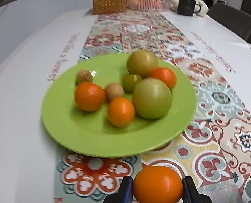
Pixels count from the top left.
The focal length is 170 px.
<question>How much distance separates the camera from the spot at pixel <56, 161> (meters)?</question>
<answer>0.176 m</answer>
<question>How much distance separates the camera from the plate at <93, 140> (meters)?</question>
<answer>0.176 m</answer>
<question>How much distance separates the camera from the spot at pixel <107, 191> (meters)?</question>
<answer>0.148 m</answer>
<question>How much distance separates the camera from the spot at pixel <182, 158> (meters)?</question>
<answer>0.169 m</answer>
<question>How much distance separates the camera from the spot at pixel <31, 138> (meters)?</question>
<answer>0.204 m</answer>
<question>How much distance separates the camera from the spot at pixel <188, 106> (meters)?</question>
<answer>0.205 m</answer>
